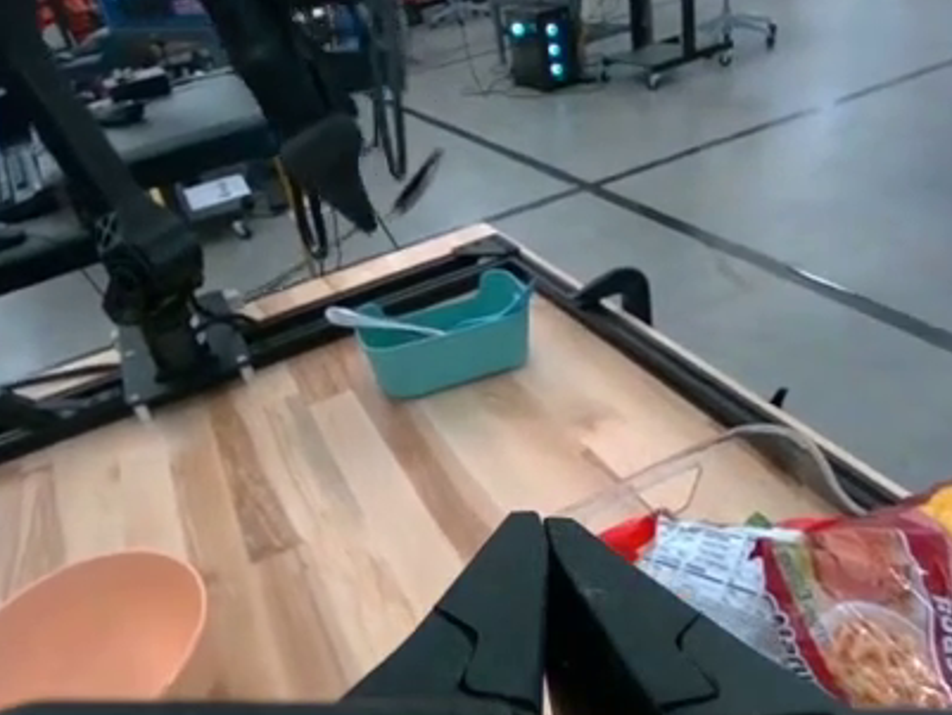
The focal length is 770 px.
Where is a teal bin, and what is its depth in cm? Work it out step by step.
Position in the image: (421, 364)
Edges: (367, 358), (527, 314)
Apparent span = √((527 - 367)² + (358 - 314)²) = 166 px
Real span ≈ 14.4 cm
Depth = focal length × real span / apparent span = 770 × 14.4 / 166 = 66.8 cm
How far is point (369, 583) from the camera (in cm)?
52.0
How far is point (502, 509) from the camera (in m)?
0.556
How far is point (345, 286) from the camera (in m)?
0.914
